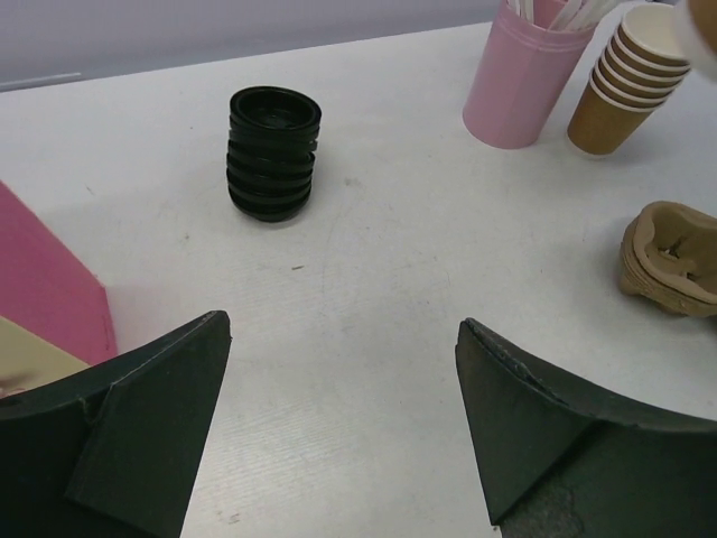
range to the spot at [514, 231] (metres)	0.495
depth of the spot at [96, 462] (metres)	0.076
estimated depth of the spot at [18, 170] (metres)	0.493
